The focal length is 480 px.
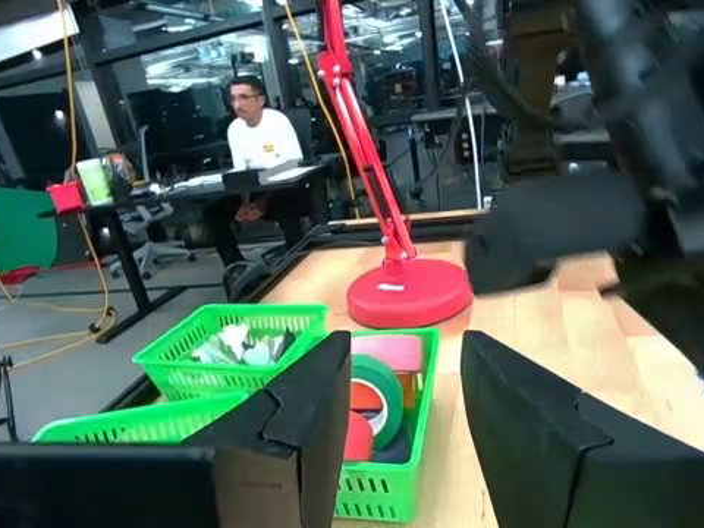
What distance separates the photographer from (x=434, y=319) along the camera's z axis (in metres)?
0.511

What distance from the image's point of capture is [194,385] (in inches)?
16.50

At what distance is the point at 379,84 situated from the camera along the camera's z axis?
3295 millimetres

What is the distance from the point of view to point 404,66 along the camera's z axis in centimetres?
326.0

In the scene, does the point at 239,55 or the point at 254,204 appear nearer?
the point at 254,204

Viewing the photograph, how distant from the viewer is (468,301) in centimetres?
53.3

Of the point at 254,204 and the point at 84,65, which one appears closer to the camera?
the point at 254,204

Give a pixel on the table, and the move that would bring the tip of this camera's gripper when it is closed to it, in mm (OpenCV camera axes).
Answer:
[533,367], offset (19, -2, -27)

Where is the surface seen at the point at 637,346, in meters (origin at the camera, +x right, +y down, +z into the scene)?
(0.254, 0.074, 0.415)

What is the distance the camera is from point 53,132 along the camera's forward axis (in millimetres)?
3596

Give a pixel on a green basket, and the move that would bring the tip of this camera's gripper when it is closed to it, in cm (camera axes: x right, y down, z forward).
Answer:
[404, 470], offset (1.6, 9.2, 14.6)

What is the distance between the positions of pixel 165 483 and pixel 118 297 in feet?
11.816

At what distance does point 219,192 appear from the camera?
1964mm

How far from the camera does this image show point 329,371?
0.084 metres

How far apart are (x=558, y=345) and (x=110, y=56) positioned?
4.129 metres

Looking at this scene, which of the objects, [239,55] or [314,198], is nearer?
[314,198]

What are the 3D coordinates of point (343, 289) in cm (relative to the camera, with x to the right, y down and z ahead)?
(-1.1, 3.5, 64.9)

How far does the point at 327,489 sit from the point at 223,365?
0.339 meters

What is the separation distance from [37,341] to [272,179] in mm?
1955
